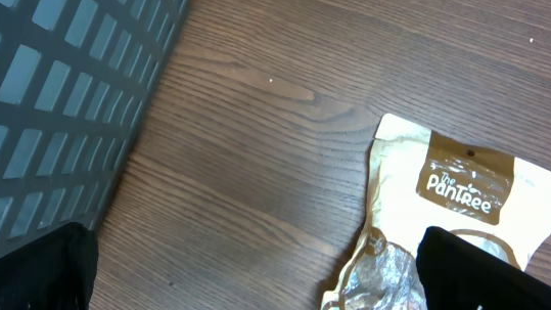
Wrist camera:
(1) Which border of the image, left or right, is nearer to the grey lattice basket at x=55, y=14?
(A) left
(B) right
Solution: A
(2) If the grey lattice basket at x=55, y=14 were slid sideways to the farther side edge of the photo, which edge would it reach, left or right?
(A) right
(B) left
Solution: A
